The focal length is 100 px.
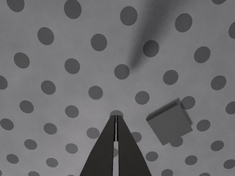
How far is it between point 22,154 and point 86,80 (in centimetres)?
20.0

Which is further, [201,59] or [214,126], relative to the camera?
[214,126]

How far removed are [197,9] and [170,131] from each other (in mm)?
186

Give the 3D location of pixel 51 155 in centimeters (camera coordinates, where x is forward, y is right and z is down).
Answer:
(20.5, -13.0, 13.3)

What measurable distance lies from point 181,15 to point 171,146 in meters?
0.217

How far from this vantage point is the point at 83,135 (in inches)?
7.59

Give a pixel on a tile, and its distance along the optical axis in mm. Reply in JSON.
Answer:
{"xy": [169, 124], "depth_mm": 176}

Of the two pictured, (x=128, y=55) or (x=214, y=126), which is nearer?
(x=128, y=55)

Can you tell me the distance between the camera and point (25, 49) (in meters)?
0.157

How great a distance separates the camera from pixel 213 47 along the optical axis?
0.154 metres

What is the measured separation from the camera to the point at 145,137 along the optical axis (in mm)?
193

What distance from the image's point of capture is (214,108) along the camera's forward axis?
0.178 meters

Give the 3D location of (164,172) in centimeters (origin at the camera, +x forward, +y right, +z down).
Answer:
(21.2, 9.5, 17.1)

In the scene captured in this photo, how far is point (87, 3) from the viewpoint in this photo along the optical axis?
14.2 cm

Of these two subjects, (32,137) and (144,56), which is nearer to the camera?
(144,56)

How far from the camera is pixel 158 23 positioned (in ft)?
0.483

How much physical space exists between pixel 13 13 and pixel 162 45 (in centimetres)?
21.5

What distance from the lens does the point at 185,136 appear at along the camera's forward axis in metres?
0.192
